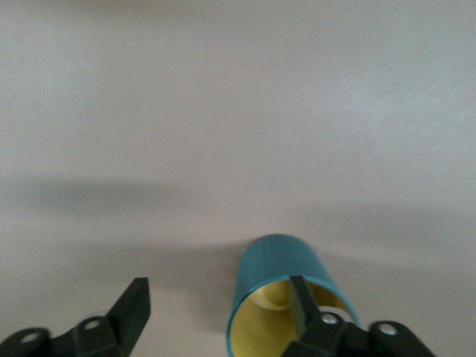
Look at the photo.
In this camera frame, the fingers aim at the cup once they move down.
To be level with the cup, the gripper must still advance 0.098 m.
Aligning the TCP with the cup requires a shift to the right.
